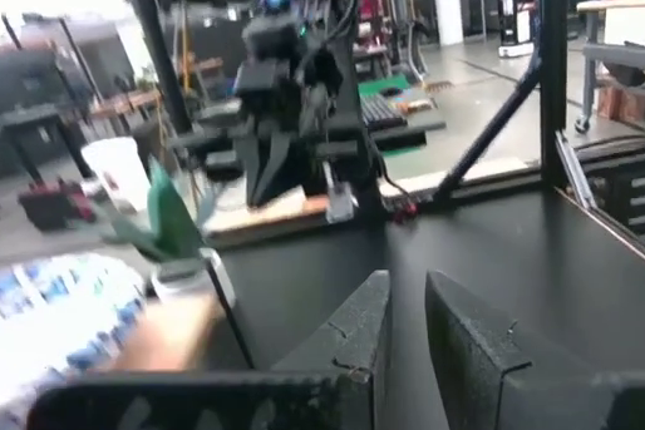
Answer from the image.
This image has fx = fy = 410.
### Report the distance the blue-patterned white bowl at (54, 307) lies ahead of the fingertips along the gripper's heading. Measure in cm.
20.2 centimetres.

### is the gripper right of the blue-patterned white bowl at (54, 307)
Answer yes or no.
yes

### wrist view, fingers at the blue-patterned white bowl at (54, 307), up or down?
Nudge it down.

